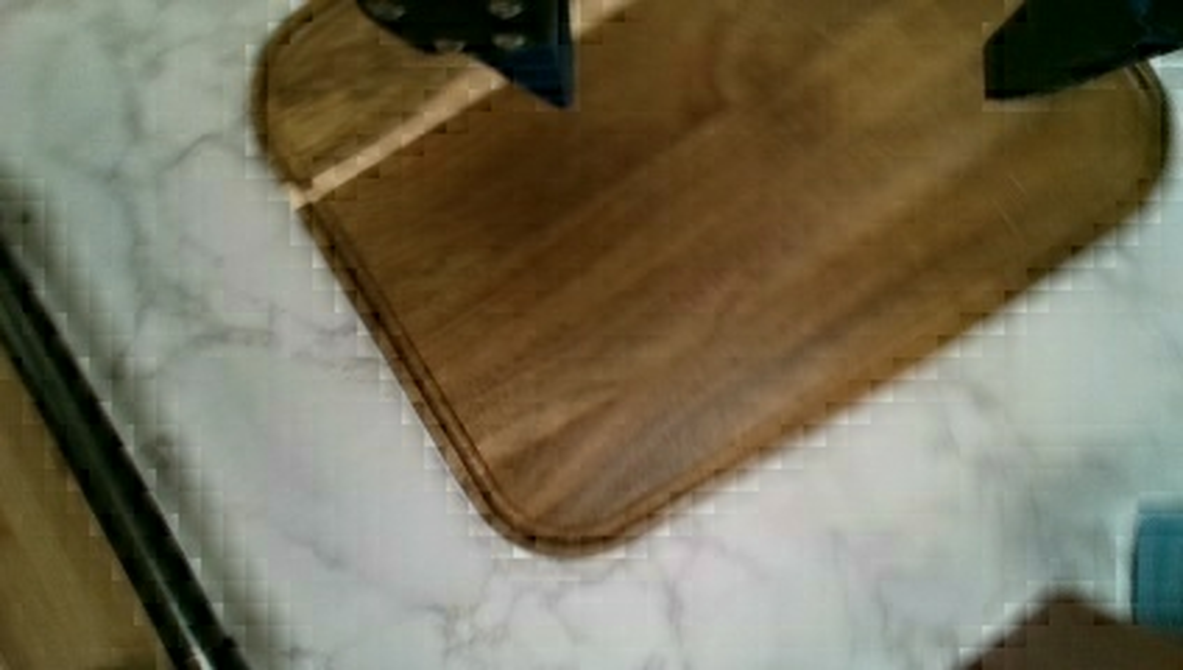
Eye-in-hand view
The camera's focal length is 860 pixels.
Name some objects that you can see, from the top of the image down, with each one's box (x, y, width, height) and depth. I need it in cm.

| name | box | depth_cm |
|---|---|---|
| wooden cutting board | [254, 0, 912, 553] | 42.2 |
| brown object | [0, 352, 170, 318] | 35.9 |

